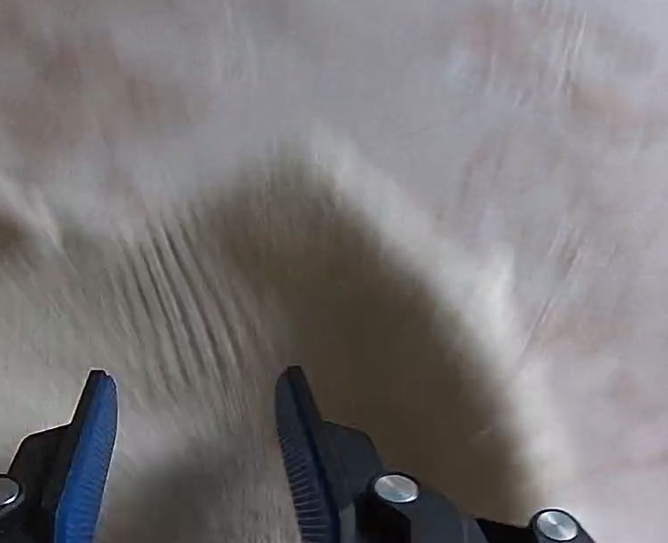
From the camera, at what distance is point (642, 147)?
237 millimetres

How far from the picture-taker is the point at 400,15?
11.27 inches

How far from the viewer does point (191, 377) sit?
0.570 ft

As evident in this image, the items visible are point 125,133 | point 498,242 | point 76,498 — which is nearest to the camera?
point 76,498

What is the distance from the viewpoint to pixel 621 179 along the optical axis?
225 millimetres

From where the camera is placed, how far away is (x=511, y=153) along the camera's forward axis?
0.753 ft

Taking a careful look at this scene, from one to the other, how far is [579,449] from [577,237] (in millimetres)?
84

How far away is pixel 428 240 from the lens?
0.202 m

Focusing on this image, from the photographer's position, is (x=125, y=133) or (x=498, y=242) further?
(x=125, y=133)

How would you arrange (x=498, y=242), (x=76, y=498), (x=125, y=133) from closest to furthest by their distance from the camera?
(x=76, y=498) < (x=498, y=242) < (x=125, y=133)

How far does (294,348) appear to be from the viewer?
0.178 m

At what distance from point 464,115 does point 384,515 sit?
201 mm

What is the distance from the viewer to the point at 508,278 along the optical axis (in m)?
0.195

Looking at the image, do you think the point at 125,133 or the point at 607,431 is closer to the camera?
the point at 607,431

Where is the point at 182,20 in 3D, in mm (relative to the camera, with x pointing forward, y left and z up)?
(287, 82, 146)

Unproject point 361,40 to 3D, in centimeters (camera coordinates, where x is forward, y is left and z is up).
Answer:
(27.2, -1.9, 12.0)

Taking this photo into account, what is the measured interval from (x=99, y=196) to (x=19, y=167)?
0.054m

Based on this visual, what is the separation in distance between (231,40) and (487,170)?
15.2 centimetres

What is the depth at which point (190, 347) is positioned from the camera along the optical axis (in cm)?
18.0

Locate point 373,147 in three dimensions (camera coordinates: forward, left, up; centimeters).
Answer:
(22.9, -1.8, 5.2)

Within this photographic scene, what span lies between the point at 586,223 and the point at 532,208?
0.025 meters

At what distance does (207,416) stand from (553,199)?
160mm

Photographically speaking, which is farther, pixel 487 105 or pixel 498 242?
pixel 487 105
